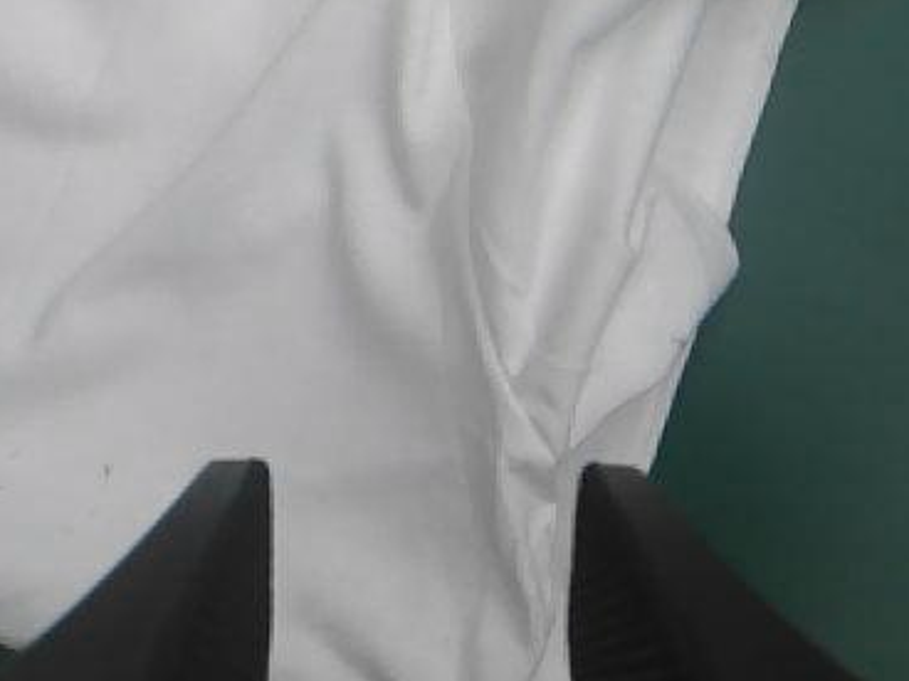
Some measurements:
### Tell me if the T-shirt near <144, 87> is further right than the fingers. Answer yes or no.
No

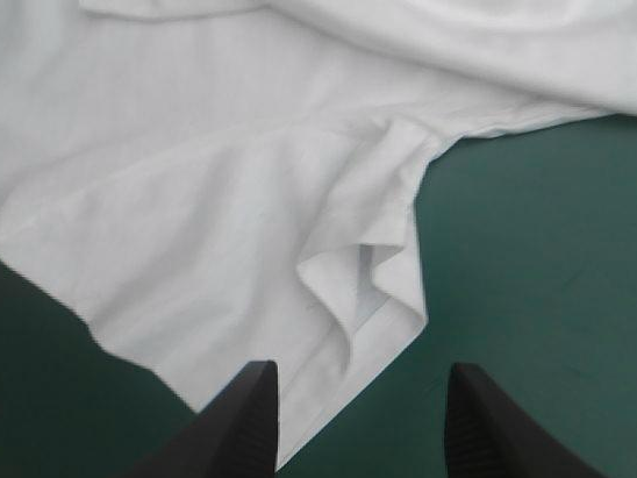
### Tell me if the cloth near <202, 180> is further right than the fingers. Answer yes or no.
No

